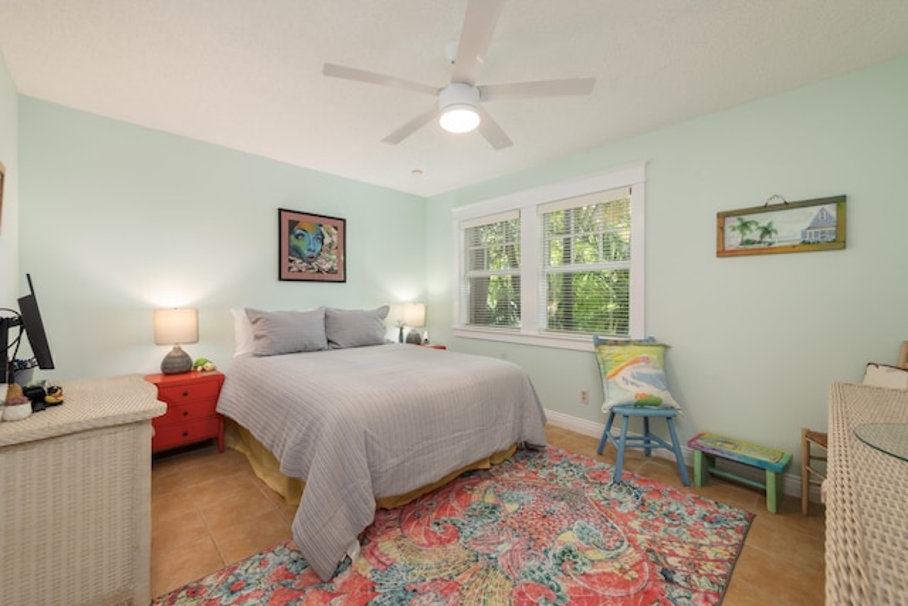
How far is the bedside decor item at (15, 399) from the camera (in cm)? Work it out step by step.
Opposite edges: (15, 383), (15, 421)
Real size ~ 13.3 cm
Apparent size = 421 - 383 = 38 px
Focal length ~ 370 px
Distance = focal length * real size / apparent size = 370 * 13.3 / 38 = 129.5 cm
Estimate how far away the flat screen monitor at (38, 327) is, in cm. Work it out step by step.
Opposite edges: (25, 275), (51, 370)
Real size ~ 37.4 cm
Apparent size = sqrt((51 - 25)**2 + (370 - 275)**2) = 98 px
Distance = focal length * real size / apparent size = 370 * 37.4 / 98 = 141.2 cm
